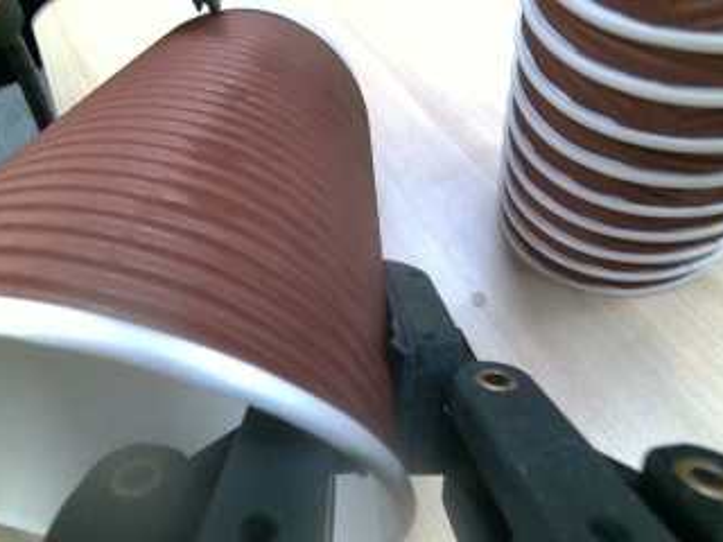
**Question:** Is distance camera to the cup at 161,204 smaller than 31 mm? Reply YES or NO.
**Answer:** NO

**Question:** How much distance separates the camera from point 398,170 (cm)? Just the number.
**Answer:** 24.2

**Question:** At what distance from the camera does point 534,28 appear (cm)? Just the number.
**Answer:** 12.7

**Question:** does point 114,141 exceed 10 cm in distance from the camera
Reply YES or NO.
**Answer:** NO

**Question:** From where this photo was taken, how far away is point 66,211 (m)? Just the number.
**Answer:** 0.063

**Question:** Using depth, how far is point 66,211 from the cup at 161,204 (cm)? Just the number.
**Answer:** 1.2

